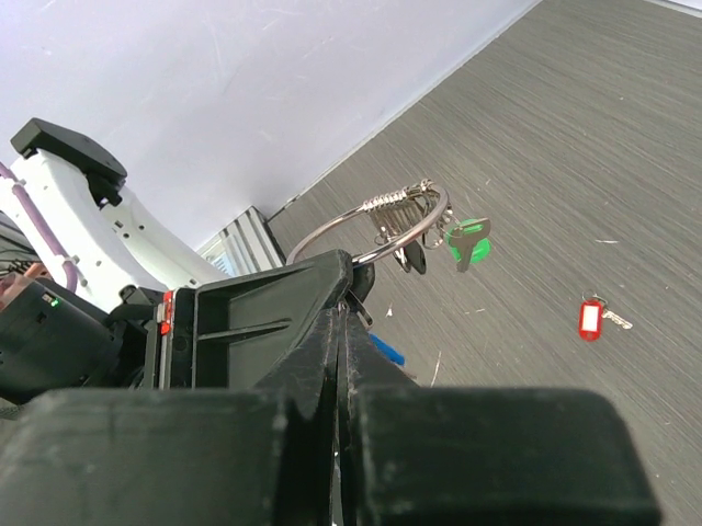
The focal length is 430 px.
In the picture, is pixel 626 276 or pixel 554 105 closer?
pixel 626 276

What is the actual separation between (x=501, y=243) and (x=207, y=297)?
483mm

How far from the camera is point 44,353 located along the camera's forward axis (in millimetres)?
221

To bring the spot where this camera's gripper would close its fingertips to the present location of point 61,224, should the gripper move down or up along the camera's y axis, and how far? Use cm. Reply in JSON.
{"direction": "up", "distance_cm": 5.3}

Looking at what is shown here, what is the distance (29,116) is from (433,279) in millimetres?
627

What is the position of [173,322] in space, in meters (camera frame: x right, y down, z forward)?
(-0.076, 0.024, 0.191)

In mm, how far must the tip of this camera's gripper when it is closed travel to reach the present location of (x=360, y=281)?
28

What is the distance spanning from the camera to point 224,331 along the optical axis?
0.621 feet

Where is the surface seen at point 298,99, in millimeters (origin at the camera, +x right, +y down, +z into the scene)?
(-82, -300, 763)

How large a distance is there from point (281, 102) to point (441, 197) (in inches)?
24.59

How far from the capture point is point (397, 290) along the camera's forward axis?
63.6 centimetres

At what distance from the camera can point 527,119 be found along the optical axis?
0.66 meters

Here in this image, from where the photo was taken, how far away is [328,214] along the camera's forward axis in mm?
772

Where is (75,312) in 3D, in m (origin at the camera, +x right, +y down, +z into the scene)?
(-0.151, 0.025, 0.238)

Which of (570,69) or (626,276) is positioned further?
(570,69)

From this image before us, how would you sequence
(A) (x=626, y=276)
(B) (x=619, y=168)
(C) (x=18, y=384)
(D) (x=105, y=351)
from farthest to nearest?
(B) (x=619, y=168), (A) (x=626, y=276), (D) (x=105, y=351), (C) (x=18, y=384)

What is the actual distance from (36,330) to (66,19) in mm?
532

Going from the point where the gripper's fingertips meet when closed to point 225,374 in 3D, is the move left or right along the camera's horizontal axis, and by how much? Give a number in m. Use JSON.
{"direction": "left", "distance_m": 0.051}

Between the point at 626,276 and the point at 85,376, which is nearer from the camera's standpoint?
the point at 85,376

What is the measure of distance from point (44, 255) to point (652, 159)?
678 millimetres

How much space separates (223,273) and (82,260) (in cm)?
23.6

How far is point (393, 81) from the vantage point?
0.82 m

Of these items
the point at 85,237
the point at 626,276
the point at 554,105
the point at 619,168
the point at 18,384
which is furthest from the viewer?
the point at 554,105

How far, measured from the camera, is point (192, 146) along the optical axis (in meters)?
0.74

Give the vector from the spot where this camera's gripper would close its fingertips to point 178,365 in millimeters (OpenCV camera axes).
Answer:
(-70, 25, 37)

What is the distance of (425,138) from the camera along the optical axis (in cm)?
74.6

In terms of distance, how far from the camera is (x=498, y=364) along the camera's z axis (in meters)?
0.52
